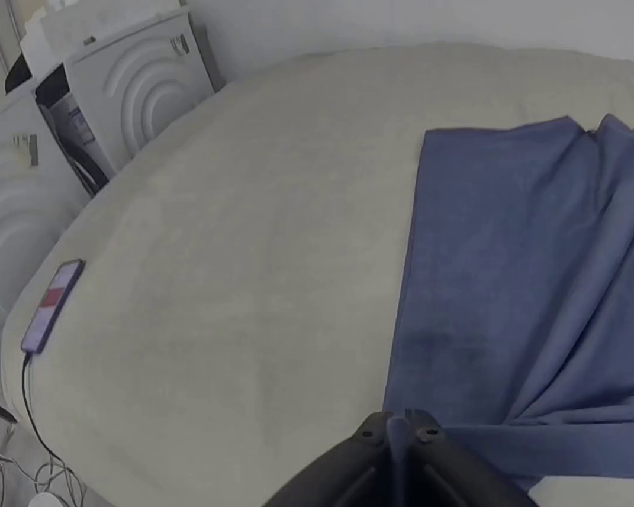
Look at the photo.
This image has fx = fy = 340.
Which one is farther, camera-wise: the point at (x=362, y=475) or the point at (x=125, y=444)?
Answer:
the point at (x=125, y=444)
Which one is farther, camera-wise: the point at (x=592, y=398) or the point at (x=440, y=44)?
Answer:
the point at (x=440, y=44)
Which one is farther, camera-wise: the point at (x=298, y=210) or the point at (x=162, y=460)?
Answer:
the point at (x=298, y=210)
